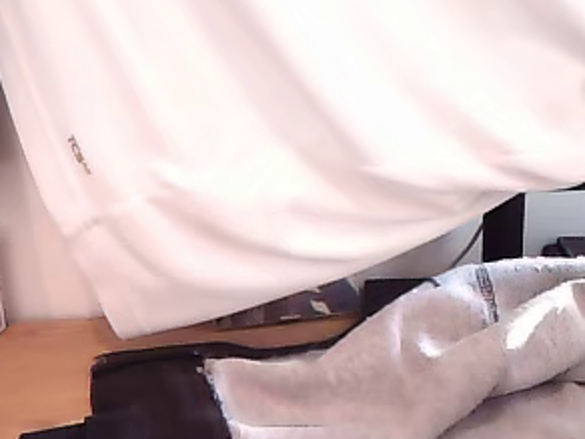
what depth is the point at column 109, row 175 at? 50 centimeters
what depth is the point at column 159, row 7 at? 47 centimeters
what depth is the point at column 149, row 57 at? 48 centimeters
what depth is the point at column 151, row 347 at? 60 centimeters
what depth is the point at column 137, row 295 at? 54 centimeters
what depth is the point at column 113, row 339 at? 62 centimeters
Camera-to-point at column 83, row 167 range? 50 centimeters
